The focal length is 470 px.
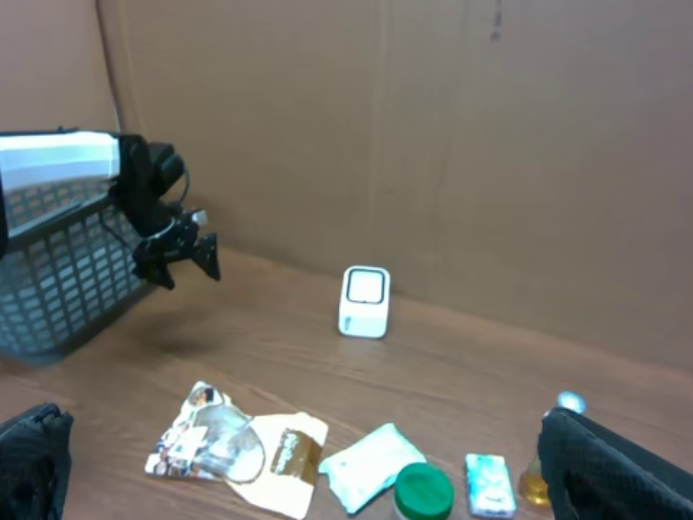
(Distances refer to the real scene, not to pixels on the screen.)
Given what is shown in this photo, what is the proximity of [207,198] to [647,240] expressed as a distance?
93.6 centimetres

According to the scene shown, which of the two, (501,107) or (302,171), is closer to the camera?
(501,107)

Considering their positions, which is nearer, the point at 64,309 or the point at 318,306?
the point at 64,309

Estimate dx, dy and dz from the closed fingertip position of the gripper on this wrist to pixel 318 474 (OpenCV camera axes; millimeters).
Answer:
(-33, 260, 545)

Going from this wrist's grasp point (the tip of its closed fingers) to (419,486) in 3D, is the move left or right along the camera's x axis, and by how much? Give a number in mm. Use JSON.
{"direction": "right", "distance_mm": 90}

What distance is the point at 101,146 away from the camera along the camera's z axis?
565 millimetres

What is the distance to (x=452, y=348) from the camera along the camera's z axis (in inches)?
34.79

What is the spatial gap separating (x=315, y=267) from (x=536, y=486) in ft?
2.152

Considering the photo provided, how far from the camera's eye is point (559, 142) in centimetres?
76.7

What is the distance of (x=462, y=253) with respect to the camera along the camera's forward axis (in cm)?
93.0

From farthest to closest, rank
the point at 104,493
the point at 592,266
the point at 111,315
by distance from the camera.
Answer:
the point at 111,315
the point at 592,266
the point at 104,493

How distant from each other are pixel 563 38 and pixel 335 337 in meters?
0.615

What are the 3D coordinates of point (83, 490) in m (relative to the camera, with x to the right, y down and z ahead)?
(-0.351, 0.307, 0.599)

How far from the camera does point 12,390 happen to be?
0.741 m

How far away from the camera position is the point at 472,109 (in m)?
0.800

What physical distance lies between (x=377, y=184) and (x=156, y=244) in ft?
1.466

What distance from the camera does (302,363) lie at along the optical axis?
0.835m

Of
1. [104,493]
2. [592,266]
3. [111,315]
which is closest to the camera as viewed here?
[104,493]

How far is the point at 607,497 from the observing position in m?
0.079

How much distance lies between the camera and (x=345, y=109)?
0.900 metres

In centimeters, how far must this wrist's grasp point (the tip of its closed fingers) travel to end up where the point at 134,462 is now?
66.7

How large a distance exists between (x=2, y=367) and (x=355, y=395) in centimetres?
62.6

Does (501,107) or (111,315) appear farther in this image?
(111,315)

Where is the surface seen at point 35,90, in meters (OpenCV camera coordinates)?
(-0.704, -0.384, 1.005)

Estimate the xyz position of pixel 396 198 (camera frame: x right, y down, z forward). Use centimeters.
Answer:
(9.7, -12.2, 93.9)

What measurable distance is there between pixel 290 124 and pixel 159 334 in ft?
1.638

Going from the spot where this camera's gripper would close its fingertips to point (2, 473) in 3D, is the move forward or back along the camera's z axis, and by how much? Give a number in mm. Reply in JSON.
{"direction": "back", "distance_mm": 23}
